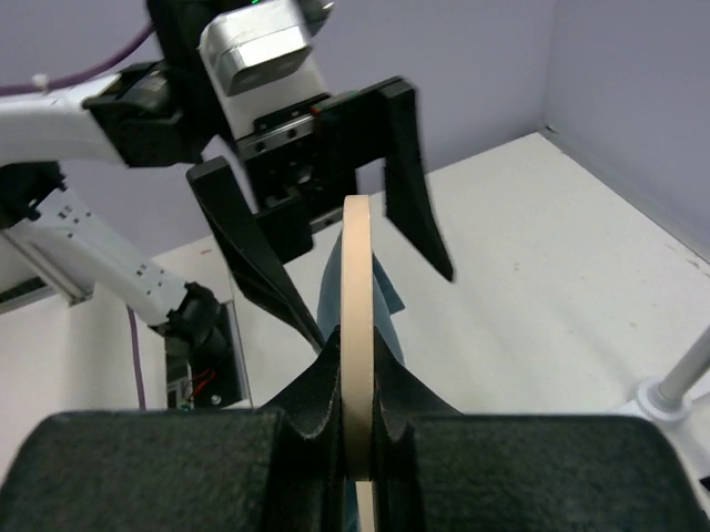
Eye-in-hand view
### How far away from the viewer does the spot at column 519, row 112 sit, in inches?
Estimated at 36.7 inches.

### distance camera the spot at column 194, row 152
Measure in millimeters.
Its depth is about 320 millimeters.

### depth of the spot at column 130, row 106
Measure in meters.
I'd say 0.293 meters.

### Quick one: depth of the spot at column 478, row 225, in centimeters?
It's about 78.0 centimeters away.

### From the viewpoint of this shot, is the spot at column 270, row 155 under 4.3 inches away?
no

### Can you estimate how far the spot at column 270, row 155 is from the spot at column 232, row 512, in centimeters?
approx 24.0 centimeters

